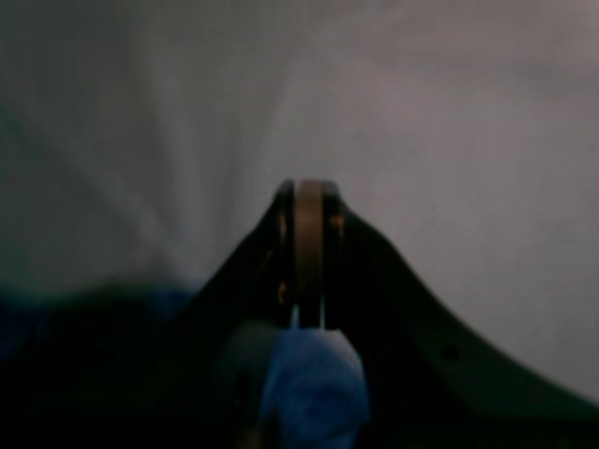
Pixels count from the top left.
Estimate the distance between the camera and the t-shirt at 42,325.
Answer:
Somewhere near 0.19m.
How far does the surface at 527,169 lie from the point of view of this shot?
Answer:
Somewhere near 0.20m.
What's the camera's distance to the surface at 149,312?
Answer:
Depth: 0.19m.
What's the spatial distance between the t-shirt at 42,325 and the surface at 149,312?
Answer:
It comes to 0.06m.
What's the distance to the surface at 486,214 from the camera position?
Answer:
The depth is 0.20m.
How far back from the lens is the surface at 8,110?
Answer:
0.22m.
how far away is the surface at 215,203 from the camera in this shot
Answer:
Roughly 0.20m.
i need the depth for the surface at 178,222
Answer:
0.20m from the camera.
